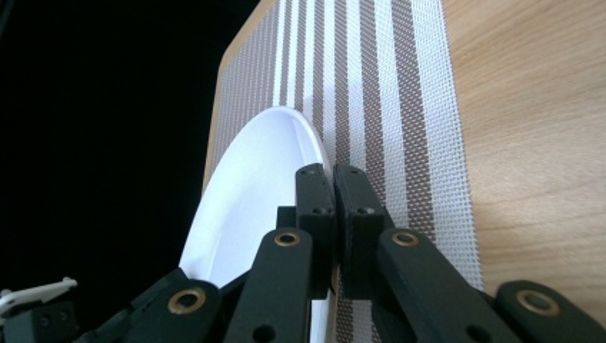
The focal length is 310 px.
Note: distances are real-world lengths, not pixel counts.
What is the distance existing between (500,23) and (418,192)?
0.07 m

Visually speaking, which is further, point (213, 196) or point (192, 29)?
point (192, 29)

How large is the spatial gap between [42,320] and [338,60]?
283mm

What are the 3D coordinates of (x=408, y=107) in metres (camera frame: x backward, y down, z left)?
(-0.138, -0.028, -0.047)

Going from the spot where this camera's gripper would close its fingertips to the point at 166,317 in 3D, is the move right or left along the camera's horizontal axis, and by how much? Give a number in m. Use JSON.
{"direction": "left", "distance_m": 0.031}

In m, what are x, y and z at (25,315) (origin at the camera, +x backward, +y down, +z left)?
(-0.221, 0.103, 0.198)

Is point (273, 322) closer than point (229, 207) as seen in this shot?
Yes

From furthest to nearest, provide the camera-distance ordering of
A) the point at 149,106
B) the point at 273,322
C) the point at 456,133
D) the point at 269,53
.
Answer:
1. the point at 149,106
2. the point at 269,53
3. the point at 456,133
4. the point at 273,322

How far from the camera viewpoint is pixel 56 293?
0.25m

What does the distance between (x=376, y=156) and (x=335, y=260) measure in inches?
3.02

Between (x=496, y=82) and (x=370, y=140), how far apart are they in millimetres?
59

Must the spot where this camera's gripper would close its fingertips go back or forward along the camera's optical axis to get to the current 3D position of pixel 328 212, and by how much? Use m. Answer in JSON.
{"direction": "back", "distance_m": 0.035}

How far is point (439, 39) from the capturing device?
13.2cm

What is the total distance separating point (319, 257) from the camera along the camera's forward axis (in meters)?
0.08

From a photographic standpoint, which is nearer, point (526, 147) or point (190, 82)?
point (526, 147)

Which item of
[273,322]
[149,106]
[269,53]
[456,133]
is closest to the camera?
[273,322]

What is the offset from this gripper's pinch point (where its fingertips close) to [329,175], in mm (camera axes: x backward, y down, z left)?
(5, -5, 0)

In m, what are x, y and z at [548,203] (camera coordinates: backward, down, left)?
(-0.088, 0.009, -0.071)

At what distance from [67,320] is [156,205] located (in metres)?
0.70

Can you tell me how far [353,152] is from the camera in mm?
162

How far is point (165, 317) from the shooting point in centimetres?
5.1

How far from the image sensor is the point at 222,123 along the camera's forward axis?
0.37 m

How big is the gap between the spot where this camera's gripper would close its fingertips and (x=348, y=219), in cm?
3.6

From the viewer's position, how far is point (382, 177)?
0.467 feet

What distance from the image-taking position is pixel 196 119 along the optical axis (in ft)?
3.12

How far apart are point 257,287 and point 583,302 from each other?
0.08m

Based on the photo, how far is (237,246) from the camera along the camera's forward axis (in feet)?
0.72
